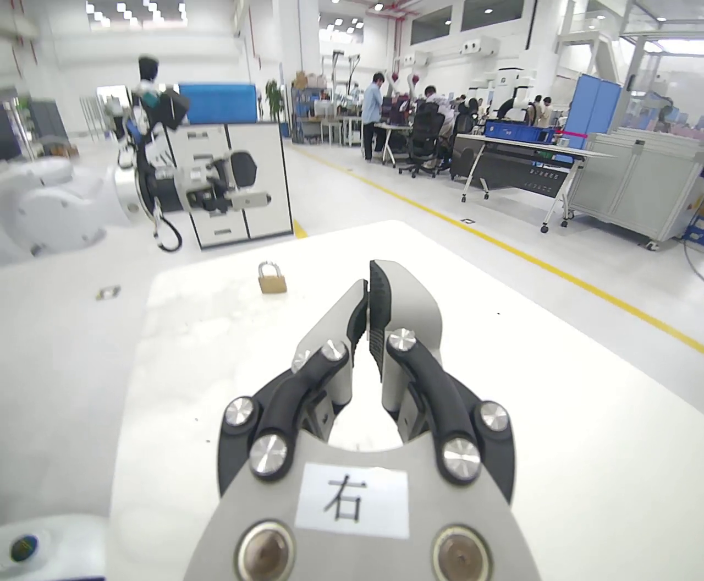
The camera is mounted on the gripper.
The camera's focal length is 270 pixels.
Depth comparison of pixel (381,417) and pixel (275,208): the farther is pixel (275,208).
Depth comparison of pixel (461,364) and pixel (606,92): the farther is pixel (606,92).
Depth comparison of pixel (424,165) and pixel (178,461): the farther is pixel (424,165).
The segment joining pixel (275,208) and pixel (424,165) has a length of 261.4 centimetres.
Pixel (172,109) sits 29.2 centimetres from the camera.
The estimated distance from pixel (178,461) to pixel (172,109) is 37.9 centimetres.
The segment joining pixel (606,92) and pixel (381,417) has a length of 597.2 centimetres.
